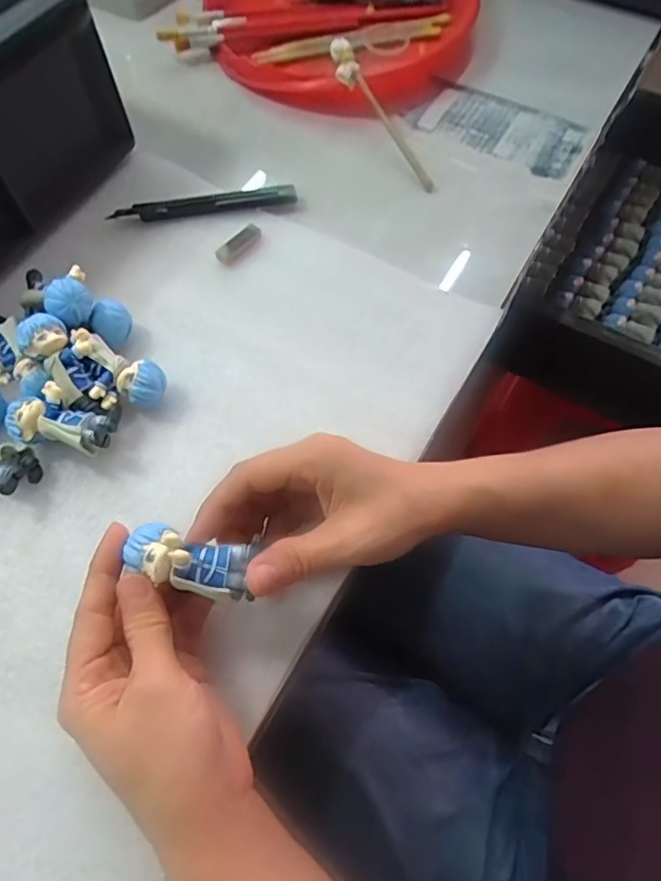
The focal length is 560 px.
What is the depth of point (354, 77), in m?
0.437
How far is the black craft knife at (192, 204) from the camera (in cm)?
42.3
